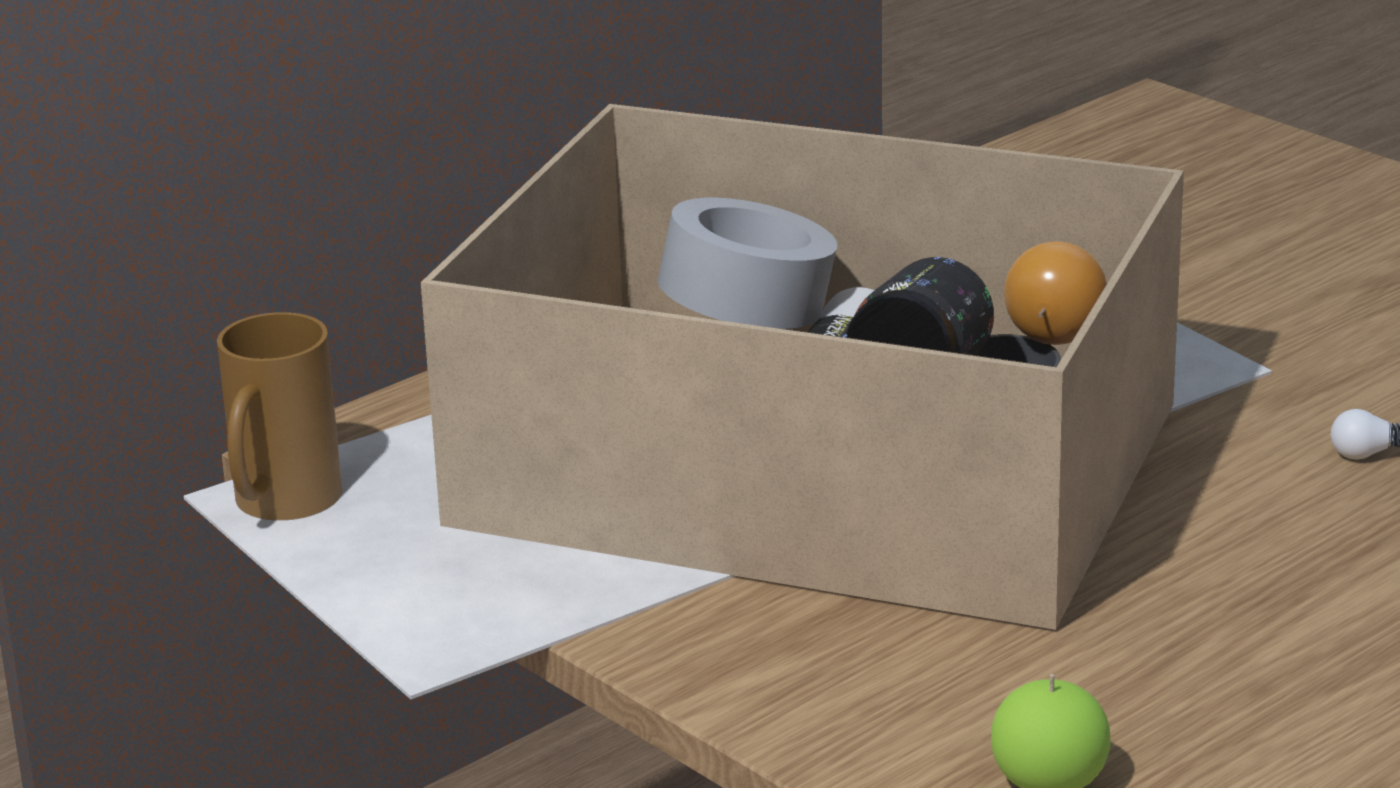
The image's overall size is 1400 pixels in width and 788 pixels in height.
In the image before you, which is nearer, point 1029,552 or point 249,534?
point 1029,552

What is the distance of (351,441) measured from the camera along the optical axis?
2.057 metres

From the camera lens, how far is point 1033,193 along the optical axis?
6.662 feet

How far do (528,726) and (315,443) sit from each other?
36.33 inches

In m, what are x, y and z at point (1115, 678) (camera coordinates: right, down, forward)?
(0.239, 0.163, 1.776)

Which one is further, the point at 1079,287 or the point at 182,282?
the point at 182,282

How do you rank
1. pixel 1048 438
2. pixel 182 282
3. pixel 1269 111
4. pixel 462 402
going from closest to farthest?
pixel 1048 438
pixel 462 402
pixel 182 282
pixel 1269 111

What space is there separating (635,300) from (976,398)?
463mm

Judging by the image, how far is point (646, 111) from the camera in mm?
2109

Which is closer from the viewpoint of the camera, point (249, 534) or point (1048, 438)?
point (1048, 438)

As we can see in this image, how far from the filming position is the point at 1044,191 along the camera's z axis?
2027 millimetres

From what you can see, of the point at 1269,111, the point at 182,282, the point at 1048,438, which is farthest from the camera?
the point at 1269,111

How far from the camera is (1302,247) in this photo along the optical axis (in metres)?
2.289

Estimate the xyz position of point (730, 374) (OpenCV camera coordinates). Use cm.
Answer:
(1.8, -1.2, 182.3)

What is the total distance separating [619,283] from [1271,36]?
7.782 feet

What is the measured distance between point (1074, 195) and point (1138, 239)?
0.426 feet

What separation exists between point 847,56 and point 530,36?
384mm

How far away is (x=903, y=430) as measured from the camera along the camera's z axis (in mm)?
1797

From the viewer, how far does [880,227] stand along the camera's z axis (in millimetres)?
2083

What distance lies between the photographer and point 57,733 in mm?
2459

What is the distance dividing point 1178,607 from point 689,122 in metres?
0.499

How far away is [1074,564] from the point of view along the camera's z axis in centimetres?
184.4

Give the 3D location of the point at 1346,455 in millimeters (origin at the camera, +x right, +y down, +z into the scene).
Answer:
(416, 40, 1990)
